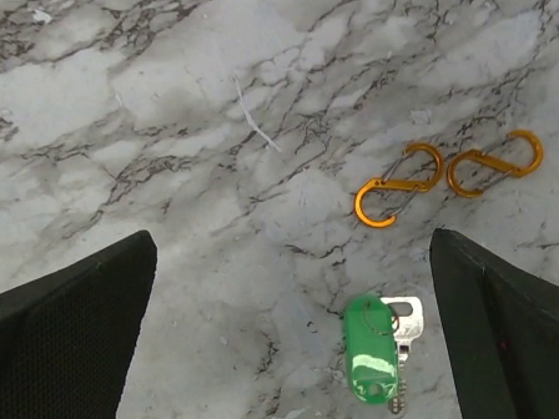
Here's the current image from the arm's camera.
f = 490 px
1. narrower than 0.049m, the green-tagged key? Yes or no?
yes
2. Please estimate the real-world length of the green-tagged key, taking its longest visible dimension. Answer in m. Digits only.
0.048
